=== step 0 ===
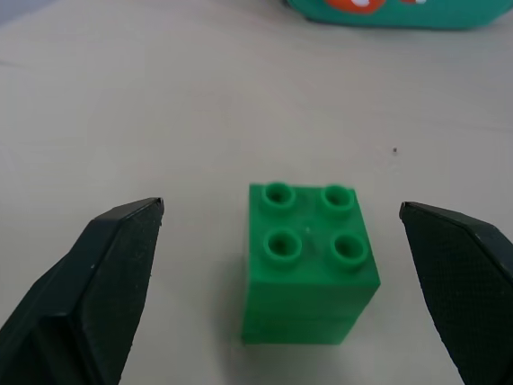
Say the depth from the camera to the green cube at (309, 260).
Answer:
Approximately 9.2 cm.
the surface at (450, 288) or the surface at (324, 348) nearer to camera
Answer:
The surface at (450, 288).
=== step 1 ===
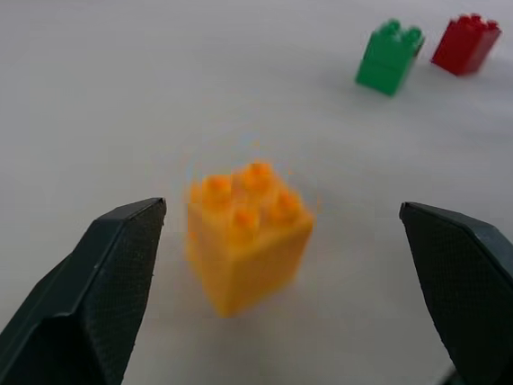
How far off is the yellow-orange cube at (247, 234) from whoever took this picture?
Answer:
Approximately 10.2 cm.
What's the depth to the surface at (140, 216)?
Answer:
Approximately 8.3 cm.
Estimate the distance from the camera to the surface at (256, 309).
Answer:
Approximately 12.2 cm.
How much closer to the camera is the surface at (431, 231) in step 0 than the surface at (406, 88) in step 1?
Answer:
17.1 cm.
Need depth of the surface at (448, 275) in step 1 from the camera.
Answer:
Approximately 7.7 cm.
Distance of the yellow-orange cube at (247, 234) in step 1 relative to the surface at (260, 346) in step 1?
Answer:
Approximately 3.8 cm.
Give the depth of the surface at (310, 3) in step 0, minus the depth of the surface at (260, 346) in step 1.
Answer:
17.9 cm.
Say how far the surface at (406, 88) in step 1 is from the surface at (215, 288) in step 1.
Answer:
Approximately 21.8 cm.
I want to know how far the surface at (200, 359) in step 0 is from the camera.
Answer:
Approximately 10.4 cm.
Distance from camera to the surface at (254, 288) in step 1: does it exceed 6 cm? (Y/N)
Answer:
Y.
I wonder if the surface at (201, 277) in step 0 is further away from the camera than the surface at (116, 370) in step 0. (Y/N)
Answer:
Y.
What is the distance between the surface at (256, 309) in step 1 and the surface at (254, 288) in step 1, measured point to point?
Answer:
Approximately 1.0 cm.
